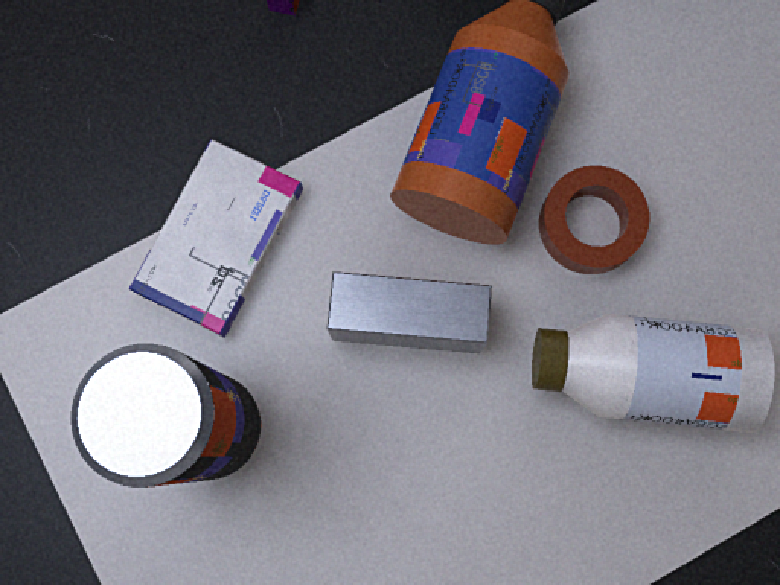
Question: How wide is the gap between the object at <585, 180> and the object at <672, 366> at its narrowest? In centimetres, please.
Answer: 2.5 cm

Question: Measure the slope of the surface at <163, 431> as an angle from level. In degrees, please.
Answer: 0 degrees

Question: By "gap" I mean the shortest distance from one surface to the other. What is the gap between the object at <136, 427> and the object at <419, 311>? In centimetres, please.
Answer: 4.9 cm

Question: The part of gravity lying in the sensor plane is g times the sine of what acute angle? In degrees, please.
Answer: 10 degrees

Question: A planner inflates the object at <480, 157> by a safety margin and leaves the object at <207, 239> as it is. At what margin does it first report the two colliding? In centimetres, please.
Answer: 5.0 cm

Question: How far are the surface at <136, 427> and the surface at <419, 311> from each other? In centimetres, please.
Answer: 15.0 cm

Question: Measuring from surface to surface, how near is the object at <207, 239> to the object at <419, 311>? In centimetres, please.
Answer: 4.0 cm

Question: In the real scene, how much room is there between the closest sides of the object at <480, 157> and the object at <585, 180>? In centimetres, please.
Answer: 1.3 cm

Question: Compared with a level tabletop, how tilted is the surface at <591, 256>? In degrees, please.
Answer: 1 degree

